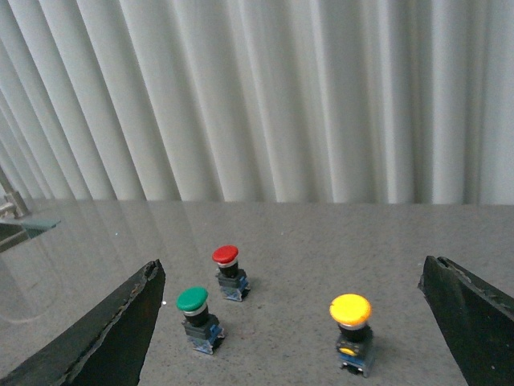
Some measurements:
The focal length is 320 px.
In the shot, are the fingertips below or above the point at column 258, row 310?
Above

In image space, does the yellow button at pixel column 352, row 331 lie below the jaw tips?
Yes

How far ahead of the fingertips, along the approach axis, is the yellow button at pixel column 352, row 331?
Approx. 12.5 centimetres

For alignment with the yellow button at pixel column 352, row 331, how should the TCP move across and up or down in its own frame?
Right 8.4 centimetres, down 19.6 centimetres

